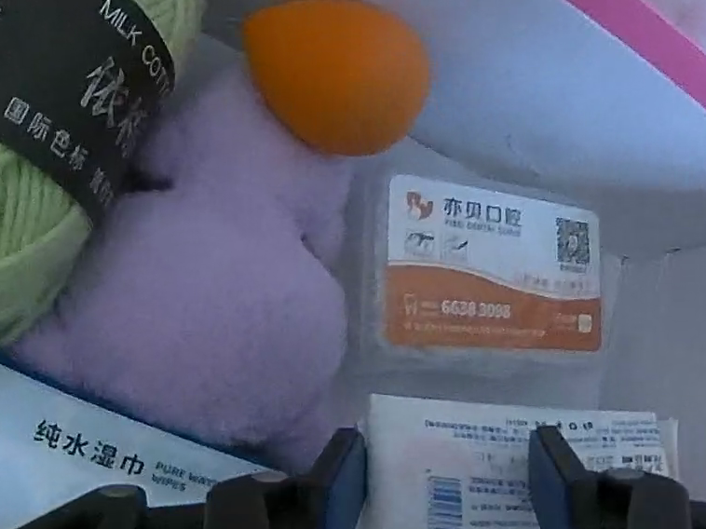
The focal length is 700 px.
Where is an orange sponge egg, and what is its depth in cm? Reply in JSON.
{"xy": [339, 78], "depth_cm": 17.0}
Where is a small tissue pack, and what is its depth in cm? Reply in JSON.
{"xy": [502, 483], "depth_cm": 15.1}
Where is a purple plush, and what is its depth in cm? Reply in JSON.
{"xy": [213, 288], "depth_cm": 16.3}
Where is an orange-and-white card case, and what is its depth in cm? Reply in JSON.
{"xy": [493, 278], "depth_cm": 20.8}
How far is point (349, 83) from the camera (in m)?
0.171
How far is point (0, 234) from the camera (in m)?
0.115
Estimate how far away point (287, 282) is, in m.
0.176
